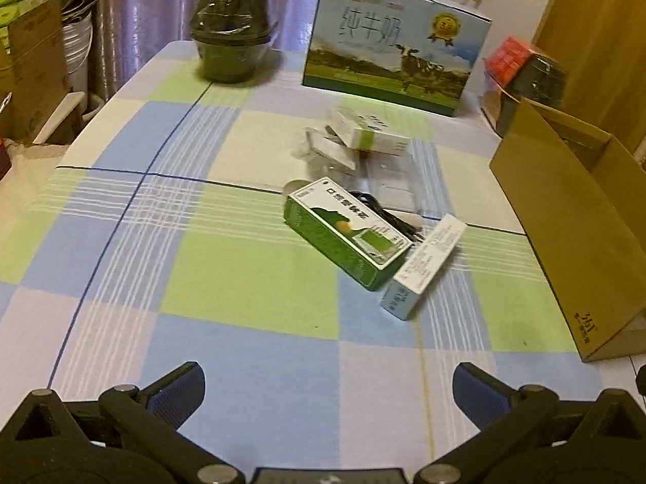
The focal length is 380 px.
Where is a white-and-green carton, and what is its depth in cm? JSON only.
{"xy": [363, 245], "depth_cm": 33.4}
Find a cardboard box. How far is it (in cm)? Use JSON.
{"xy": [632, 281], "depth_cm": 27.4}
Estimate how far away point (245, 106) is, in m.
0.50
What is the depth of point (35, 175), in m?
0.70
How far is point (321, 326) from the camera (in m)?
0.31
